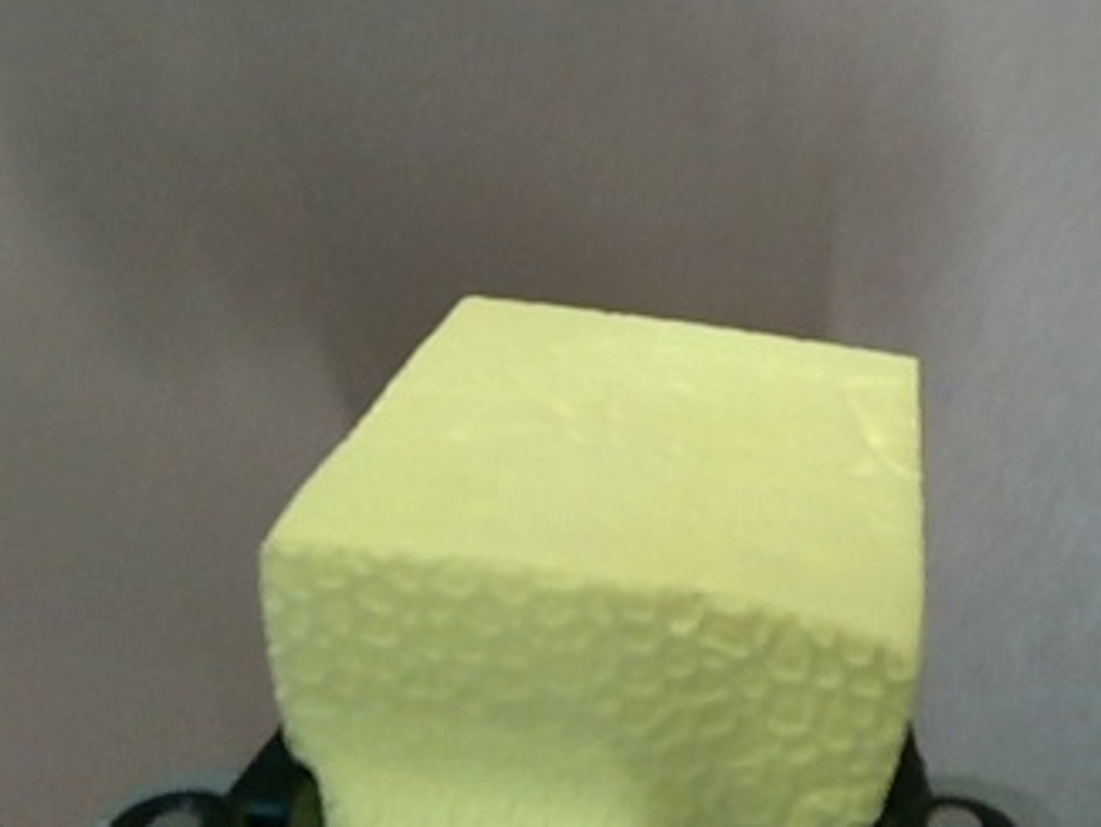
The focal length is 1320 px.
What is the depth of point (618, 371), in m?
0.144
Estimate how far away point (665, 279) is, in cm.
19.7
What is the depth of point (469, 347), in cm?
14.7
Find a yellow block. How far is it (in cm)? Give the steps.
Position in the image: (597, 581)
Edges: (276, 676), (912, 676)
Span in the image = 912 − 276 = 636 px
Actual span ≈ 5.7 cm
Depth = focal length × actual span / span in the image = 1320 × 5.7 / 636 = 11.8 cm
